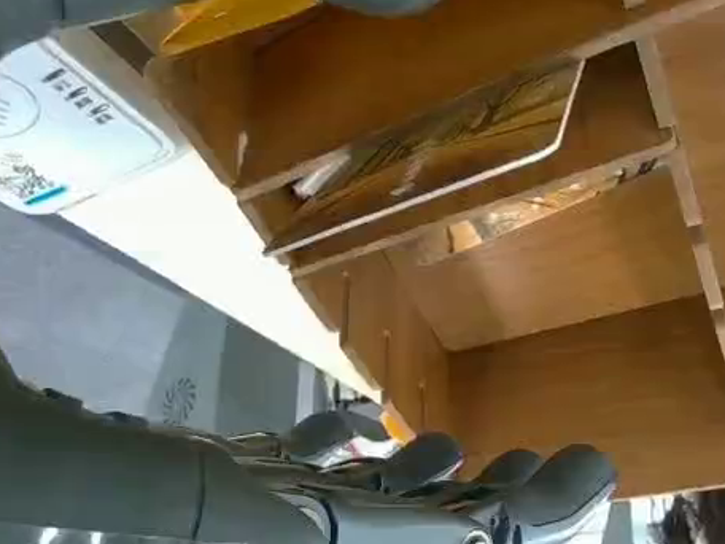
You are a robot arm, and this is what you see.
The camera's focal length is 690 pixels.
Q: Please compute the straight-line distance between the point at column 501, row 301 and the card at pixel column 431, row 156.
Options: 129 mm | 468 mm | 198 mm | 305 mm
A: 129 mm
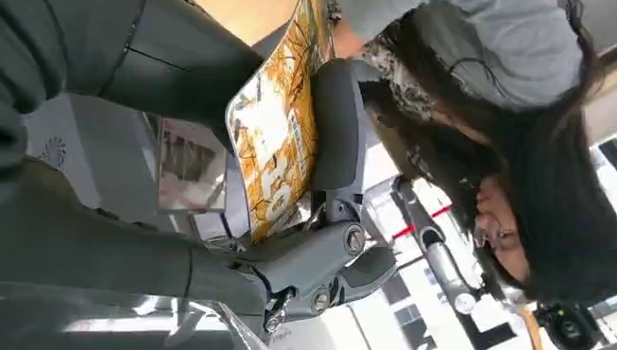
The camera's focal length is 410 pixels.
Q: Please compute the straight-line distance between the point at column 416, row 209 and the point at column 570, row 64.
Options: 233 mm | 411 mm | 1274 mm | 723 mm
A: 1274 mm
